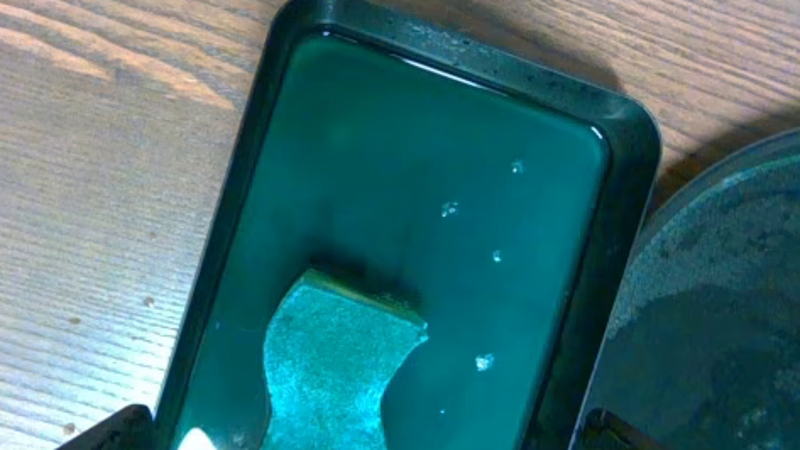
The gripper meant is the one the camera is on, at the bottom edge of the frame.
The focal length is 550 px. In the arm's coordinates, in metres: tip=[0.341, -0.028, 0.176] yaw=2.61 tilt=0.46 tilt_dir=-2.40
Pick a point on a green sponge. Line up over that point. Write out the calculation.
Green sponge: pixel (342, 335)
Spot straight below the gripper: (315, 310)
Error right in the image ~ 0.012 m
Error up in the image ~ -0.013 m
Image right, in the arm's axes = (cos(yaw), sin(yaw)) = (cos(2.61), sin(2.61)) = (-0.862, 0.507)
Image up, in the arm's axes = (-sin(yaw), cos(yaw)) = (-0.507, -0.862)
Move = error right * image right + error up * image up = 0.012 * (-0.862, 0.507) + (-0.013) * (-0.507, -0.862) = (-0.004, 0.017) m
Target = tip + move = (0.341, -0.028) + (-0.004, 0.017) = (0.337, -0.011) m
Length of the move = sqrt((-0.004)**2 + 0.017**2) = 0.017 m
Lined up already (within 0.02 m)? 0.017 < 0.02, so yes
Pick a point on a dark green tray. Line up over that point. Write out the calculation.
Dark green tray: pixel (440, 171)
Spot straight below the gripper: (315, 310)
Error right in the image ~ 0.064 m
Error up in the image ~ 0.067 m
Image right, in the arm's axes = (cos(yaw), sin(yaw)) = (cos(2.61), sin(2.61)) = (-0.862, 0.507)
Image up, in the arm's axes = (-sin(yaw), cos(yaw)) = (-0.507, -0.862)
Move = error right * image right + error up * image up = 0.064 * (-0.862, 0.507) + 0.067 * (-0.507, -0.862) = (-0.089, -0.025) m
Target = tip + move = (0.341, -0.028) + (-0.089, -0.025) = (0.252, -0.053) m
Length of the move = sqrt((-0.089)**2 + (-0.025)**2) = 0.092 m
Lined up already (within 0.02 m)? 0.092 >= 0.02, so no
